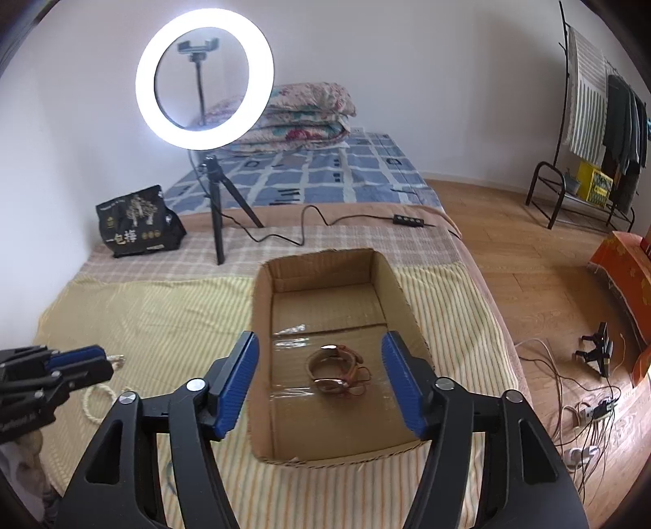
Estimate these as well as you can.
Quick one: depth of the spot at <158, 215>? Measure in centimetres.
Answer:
The camera is 45.5 centimetres from the spot at <158, 215>.
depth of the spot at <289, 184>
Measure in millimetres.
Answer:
Roughly 759 millimetres from the viewpoint.
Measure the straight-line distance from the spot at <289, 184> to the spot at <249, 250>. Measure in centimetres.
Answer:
~36.9 centimetres
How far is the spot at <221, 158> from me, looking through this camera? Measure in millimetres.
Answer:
I'd estimate 1073 millimetres.
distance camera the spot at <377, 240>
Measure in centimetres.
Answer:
Roughly 47.4 centimetres.
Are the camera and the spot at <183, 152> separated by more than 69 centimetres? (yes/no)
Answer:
Yes
